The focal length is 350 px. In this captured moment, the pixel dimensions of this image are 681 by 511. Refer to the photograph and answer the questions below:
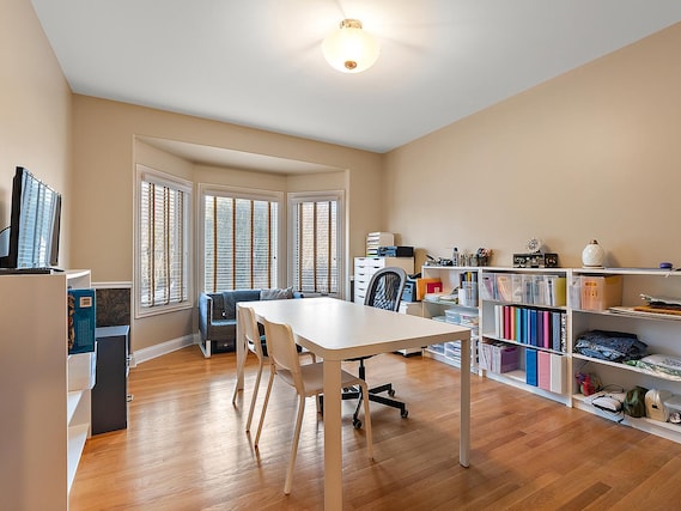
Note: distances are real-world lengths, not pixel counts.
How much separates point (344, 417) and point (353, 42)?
2.57 metres

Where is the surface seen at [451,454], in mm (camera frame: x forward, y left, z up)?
(2027, -657, -1171)

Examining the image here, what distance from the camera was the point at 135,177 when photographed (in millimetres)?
3847

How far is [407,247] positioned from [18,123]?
12.9ft

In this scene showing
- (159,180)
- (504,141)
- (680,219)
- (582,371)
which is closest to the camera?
(680,219)

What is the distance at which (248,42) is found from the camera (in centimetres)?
261

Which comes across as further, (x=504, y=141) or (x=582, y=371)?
(x=504, y=141)

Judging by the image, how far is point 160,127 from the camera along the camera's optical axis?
3825 millimetres

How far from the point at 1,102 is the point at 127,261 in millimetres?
2150

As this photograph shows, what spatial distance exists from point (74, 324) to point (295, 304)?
1674mm

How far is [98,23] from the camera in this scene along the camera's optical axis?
95.0 inches

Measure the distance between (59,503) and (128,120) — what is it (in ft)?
11.5

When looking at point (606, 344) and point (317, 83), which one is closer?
point (606, 344)

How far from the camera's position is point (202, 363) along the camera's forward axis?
3789 mm

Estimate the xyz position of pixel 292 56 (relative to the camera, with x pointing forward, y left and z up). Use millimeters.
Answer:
(2784, 384, 1601)

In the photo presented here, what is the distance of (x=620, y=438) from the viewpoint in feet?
7.26

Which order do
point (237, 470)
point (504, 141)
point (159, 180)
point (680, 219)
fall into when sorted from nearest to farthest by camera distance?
point (237, 470) → point (680, 219) → point (504, 141) → point (159, 180)

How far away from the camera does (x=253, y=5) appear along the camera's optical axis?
2221 millimetres

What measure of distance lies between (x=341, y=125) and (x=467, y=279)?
2.36m

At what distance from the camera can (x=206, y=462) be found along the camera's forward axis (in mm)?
1961

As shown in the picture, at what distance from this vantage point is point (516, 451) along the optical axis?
205 cm

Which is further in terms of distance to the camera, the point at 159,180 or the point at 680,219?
the point at 159,180

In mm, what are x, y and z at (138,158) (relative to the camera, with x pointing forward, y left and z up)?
(3864, 2246, 1079)
